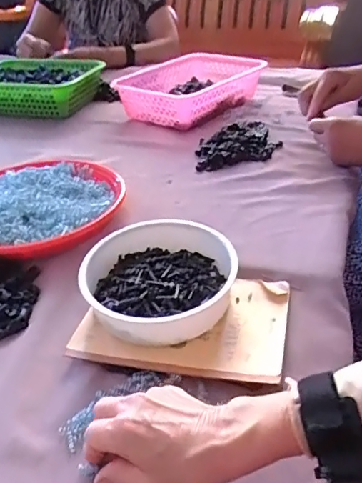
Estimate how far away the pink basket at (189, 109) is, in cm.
101.1
